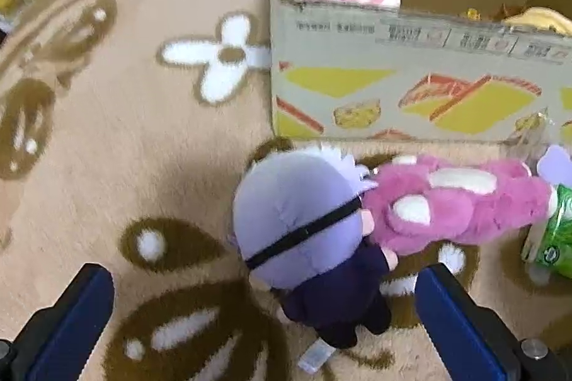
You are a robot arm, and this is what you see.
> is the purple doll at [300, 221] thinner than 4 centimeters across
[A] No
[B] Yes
[A]
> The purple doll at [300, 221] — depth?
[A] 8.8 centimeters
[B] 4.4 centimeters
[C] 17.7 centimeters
[C]
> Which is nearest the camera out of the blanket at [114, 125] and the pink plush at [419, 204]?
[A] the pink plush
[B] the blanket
[A]
